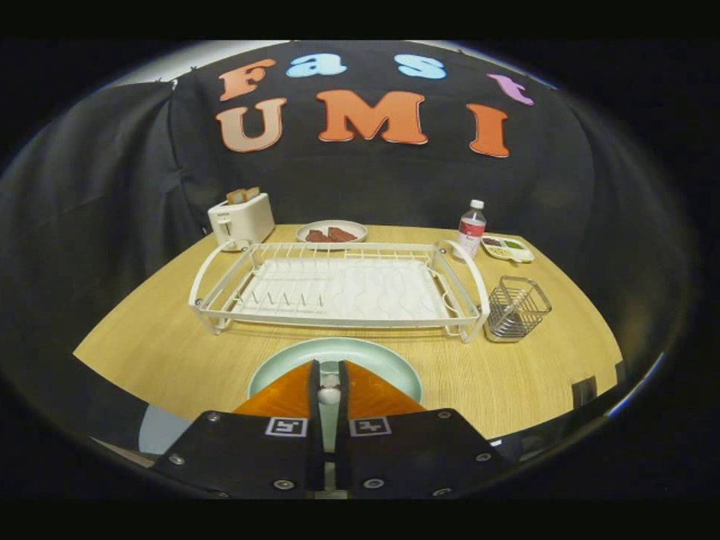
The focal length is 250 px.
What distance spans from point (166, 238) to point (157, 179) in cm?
29.5

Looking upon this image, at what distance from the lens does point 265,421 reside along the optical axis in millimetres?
66

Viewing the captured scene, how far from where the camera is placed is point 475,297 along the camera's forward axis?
0.47 metres

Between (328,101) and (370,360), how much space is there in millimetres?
807

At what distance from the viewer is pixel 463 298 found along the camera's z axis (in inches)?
14.05

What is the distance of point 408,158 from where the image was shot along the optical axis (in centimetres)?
70.5

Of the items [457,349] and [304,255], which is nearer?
[457,349]

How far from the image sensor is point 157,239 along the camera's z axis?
741 mm

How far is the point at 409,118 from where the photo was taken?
61.9 cm

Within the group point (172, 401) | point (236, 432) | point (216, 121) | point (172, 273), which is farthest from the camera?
point (216, 121)

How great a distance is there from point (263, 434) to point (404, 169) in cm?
81.8

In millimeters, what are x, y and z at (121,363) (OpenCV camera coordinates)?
(-404, 186, 239)

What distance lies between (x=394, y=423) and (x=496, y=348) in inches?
14.00

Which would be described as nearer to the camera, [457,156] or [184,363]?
[184,363]

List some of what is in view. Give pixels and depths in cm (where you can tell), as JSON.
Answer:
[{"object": "white toaster", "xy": [241, 219], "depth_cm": 55.0}, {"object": "small white divided tray", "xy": [508, 248], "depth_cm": 65.9}, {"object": "small square metal wire basket", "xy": [516, 307]}, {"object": "pale wooden tabletop", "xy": [172, 360], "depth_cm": 28.0}, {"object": "white wire dish rack", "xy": [340, 289]}, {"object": "white cap", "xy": [476, 204], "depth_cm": 50.3}]

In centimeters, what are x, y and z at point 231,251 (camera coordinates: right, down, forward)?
(-37.3, -6.6, 64.7)

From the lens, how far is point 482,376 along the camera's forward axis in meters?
0.29

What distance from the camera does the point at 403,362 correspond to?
293 mm
